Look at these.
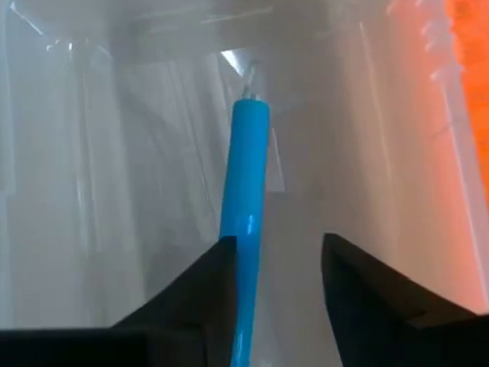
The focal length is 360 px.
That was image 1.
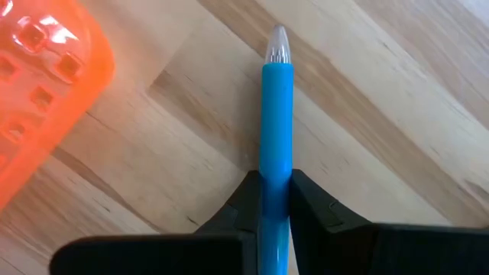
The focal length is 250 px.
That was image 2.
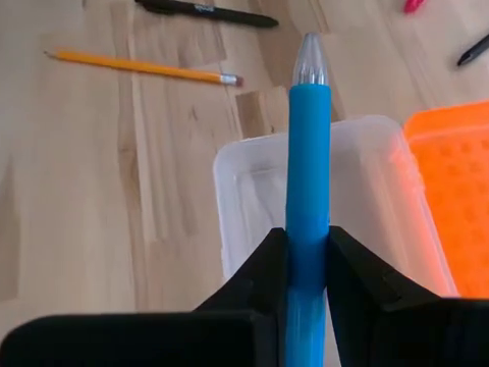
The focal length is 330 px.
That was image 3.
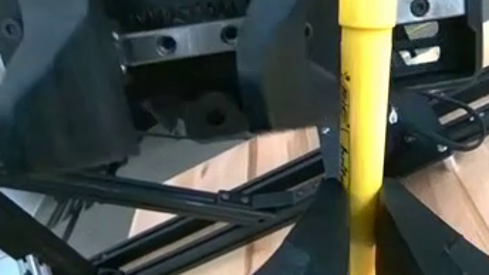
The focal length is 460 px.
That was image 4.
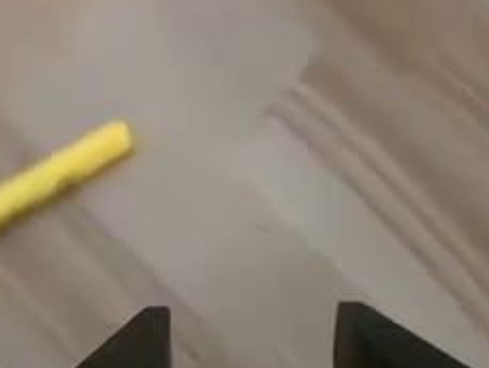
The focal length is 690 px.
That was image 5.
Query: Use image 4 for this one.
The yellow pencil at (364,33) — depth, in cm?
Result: The camera depth at the yellow pencil at (364,33) is 8.4 cm.
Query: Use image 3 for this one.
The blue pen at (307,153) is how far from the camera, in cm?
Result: The camera sees the blue pen at (307,153) at a depth of 9.4 cm.
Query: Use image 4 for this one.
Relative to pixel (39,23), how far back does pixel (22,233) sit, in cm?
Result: Behind pixel (39,23), at a greater camera distance, sits pixel (22,233), by 38.3 cm.
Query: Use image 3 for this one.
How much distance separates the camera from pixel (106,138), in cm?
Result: The camera depth at pixel (106,138) is 28.5 cm.
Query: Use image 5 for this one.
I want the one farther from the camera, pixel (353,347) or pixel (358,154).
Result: Of pixel (353,347) and pixel (358,154), the one farther from the camera is pixel (358,154).
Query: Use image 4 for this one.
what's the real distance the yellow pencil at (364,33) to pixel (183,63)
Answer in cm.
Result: A straight line from the yellow pencil at (364,33) to pixel (183,63) would be 8.3 cm long.
